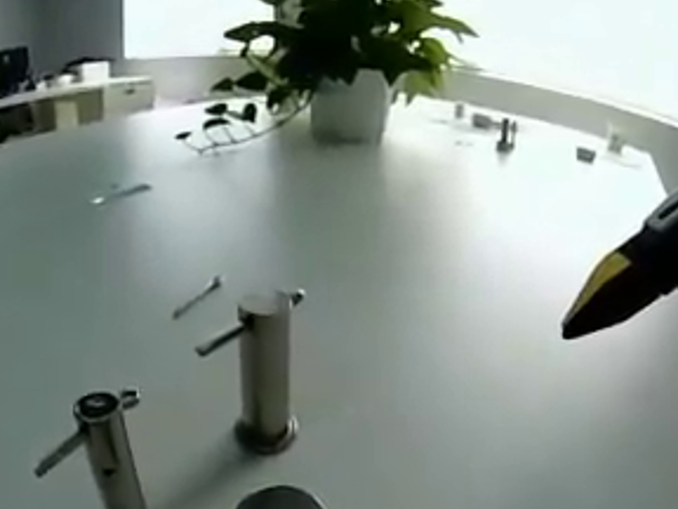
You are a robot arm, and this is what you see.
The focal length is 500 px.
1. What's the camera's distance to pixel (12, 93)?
~292.9 centimeters.
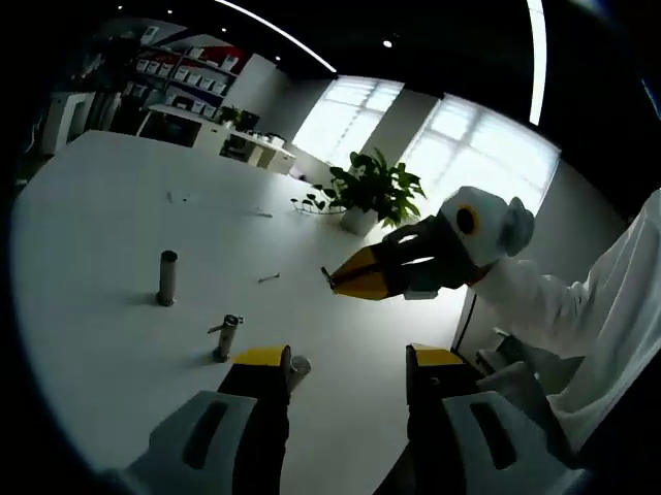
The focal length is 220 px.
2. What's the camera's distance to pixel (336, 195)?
~81.7 centimeters.
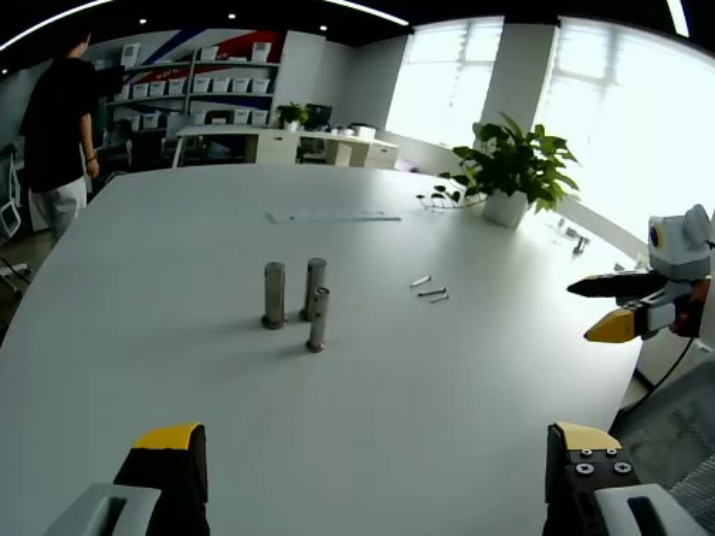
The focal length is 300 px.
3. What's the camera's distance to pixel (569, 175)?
~202.8 centimeters.
